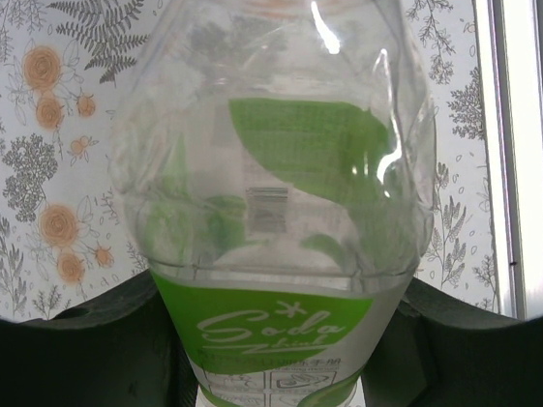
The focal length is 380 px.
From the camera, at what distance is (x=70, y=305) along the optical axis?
36.8 centimetres

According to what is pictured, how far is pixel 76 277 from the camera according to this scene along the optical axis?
1.192 feet

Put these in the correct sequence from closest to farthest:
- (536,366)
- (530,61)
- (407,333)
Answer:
(536,366)
(407,333)
(530,61)

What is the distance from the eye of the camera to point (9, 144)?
1.188 ft

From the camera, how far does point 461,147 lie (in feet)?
0.945

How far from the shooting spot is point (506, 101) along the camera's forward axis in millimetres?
279

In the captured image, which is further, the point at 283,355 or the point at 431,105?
the point at 431,105

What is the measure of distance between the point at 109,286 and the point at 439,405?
0.348 metres

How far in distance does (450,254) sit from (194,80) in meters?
0.251

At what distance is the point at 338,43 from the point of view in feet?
0.968

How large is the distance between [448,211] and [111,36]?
322 millimetres

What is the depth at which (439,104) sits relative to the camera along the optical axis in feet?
0.943

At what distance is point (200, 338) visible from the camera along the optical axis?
8.5cm

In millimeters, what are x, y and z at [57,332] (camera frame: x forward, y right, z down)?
(49, -28, 17)

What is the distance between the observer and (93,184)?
0.350 meters

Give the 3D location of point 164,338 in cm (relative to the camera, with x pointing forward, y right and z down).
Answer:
(9.1, -2.5, 3.2)

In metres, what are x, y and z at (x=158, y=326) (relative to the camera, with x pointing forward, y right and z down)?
(0.087, -0.026, 0.028)

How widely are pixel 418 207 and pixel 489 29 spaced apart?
0.142 m

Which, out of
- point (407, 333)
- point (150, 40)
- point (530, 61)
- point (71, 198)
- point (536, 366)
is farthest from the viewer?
point (71, 198)

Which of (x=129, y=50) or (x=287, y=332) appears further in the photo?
(x=129, y=50)

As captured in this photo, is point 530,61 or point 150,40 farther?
point 150,40

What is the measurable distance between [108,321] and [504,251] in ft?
1.006

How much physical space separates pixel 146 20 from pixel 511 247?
1.157 feet
